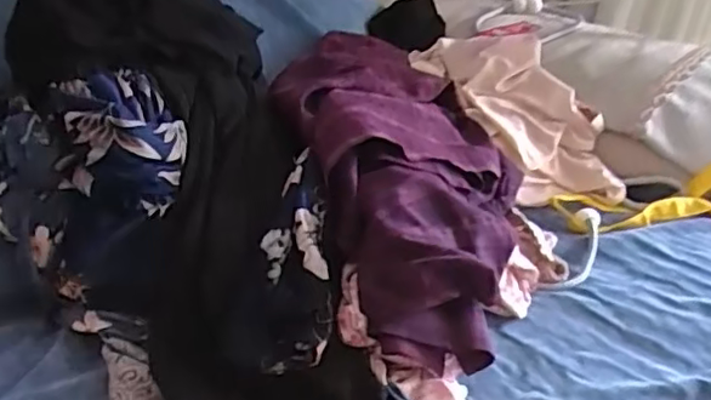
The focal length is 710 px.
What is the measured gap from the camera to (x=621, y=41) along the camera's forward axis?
1027mm

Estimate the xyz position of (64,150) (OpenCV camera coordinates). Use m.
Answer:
(-0.235, -0.040, 0.575)

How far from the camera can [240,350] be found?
524 mm

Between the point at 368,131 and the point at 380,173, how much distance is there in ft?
0.125

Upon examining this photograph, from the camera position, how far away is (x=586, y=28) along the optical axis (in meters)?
1.079

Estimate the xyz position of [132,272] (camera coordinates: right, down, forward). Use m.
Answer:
(-0.181, 0.059, 0.577)

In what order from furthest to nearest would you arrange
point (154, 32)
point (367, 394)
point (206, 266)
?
point (154, 32)
point (206, 266)
point (367, 394)

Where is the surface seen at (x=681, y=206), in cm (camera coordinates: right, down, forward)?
(38.3, 0.8, 83.7)

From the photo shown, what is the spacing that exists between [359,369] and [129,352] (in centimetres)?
18.0

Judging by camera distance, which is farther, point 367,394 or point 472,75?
point 472,75

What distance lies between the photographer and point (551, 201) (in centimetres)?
85.7

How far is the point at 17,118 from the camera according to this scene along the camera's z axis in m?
0.592

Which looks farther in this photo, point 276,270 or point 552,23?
point 552,23

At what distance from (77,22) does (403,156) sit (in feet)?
0.981

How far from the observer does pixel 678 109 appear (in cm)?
89.9

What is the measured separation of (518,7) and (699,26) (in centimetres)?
41.5

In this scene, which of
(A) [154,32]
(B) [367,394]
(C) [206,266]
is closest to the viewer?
(B) [367,394]

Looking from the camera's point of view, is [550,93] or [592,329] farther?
[550,93]

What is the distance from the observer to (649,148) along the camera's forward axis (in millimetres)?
889

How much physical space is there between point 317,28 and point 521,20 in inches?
13.87

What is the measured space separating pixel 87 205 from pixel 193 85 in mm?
137

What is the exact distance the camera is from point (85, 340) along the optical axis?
1.889 feet

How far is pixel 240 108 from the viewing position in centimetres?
63.4
